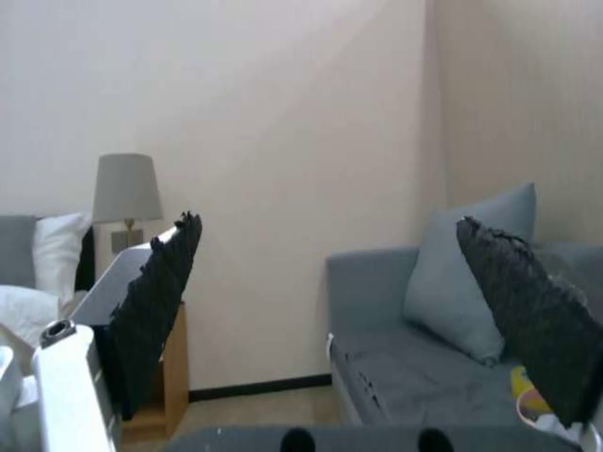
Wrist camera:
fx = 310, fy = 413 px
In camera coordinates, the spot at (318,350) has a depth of 178 cm.
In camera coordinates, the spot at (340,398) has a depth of 123 cm.
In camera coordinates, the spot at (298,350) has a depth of 177 cm.
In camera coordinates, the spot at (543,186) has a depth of 119 cm.
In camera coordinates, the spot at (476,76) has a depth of 151 cm.
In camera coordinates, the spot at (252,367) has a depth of 175 cm.
